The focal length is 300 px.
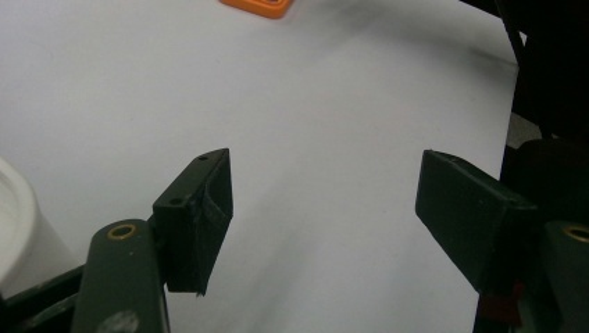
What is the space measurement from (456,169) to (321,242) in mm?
105

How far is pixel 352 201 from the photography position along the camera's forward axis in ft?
0.657

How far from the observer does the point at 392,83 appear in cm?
29.5

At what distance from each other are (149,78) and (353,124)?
16.5 cm

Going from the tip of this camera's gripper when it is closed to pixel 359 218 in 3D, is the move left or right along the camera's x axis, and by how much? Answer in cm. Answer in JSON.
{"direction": "right", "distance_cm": 3.2}

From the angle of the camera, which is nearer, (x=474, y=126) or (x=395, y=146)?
(x=395, y=146)

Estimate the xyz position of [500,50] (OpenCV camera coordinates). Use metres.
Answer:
(0.266, -0.150, 0.386)

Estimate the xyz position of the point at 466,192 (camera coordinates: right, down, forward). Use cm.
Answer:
(4.7, 0.7, 8.3)

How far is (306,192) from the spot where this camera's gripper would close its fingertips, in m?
0.087

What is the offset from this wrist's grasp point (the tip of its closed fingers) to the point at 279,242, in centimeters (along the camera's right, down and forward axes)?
(-1.8, 4.1, 6.1)

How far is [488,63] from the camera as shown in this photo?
0.360 m

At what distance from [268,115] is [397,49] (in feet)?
0.645

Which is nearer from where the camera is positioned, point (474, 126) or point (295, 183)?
point (295, 183)

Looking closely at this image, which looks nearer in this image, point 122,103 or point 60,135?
point 60,135

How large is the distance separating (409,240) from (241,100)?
0.159 meters

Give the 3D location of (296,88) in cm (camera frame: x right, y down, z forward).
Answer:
(0.2, -6.8, 26.2)

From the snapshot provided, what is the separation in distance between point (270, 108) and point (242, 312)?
0.150 metres

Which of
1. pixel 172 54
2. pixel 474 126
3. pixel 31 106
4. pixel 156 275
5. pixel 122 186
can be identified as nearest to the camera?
pixel 156 275

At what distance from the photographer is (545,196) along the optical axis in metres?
0.236

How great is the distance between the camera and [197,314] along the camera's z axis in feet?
0.465

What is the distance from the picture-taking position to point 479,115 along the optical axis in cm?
29.2

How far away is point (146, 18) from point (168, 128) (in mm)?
144

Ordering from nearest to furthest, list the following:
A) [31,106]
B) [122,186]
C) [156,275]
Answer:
[156,275] → [122,186] → [31,106]

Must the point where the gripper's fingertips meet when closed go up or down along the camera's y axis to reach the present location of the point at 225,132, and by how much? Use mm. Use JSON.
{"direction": "up", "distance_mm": 26}

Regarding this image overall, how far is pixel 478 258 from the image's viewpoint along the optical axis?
0.077 meters

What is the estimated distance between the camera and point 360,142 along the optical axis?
237 millimetres

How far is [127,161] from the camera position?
18.4 cm
